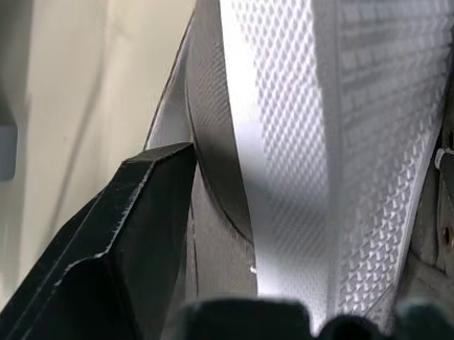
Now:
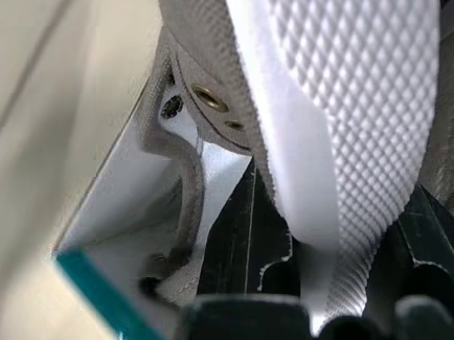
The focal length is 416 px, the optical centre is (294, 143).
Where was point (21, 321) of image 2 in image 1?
out of view
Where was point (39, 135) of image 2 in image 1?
hidden
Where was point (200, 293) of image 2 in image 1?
on the gripper
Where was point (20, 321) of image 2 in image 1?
out of view
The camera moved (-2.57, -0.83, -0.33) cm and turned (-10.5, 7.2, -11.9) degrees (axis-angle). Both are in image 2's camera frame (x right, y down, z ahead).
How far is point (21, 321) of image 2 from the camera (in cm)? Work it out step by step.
Same point in image 1: out of view, so can't triangulate
Depth by eye ≈ 25.9 cm
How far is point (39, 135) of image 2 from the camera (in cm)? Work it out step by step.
Same point in image 1: hidden, so can't triangulate
Depth by eye ≈ 24.8 cm
